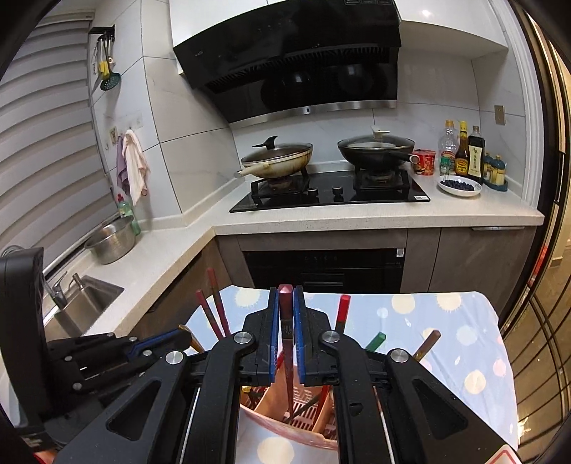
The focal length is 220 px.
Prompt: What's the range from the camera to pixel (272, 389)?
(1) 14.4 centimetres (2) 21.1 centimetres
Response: 2

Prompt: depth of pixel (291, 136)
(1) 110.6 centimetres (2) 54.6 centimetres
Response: 1

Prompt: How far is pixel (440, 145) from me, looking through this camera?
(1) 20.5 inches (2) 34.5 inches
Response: 2

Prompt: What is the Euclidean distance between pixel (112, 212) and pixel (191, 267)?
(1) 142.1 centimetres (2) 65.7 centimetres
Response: 2

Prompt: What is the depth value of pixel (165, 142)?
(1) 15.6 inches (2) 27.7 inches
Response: 2

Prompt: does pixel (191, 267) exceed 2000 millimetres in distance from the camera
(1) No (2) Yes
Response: 1

